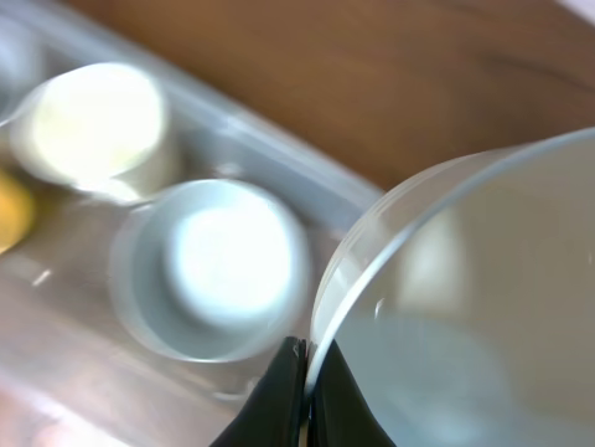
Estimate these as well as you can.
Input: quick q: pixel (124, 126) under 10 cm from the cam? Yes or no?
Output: no
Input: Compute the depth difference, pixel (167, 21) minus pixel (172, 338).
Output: In this image, pixel (167, 21) is behind pixel (172, 338) by roughly 5.0 cm.
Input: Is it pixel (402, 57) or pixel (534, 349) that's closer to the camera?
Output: Between pixel (534, 349) and pixel (402, 57), the nearer to the camera turns out to be pixel (534, 349).
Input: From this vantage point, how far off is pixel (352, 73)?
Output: The depth at pixel (352, 73) is 35.4 cm.
